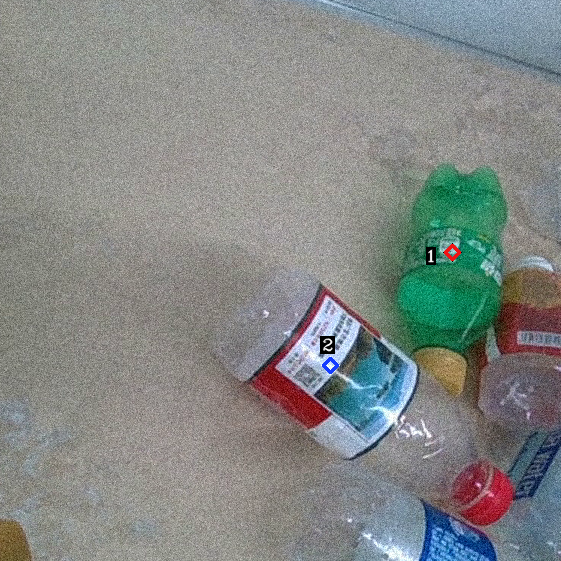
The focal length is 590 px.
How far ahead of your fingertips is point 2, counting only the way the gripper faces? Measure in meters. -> 0.162 metres
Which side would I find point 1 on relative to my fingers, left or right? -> right
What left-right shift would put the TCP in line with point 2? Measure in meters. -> right by 0.018 metres
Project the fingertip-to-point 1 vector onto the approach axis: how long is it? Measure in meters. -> 0.256 metres
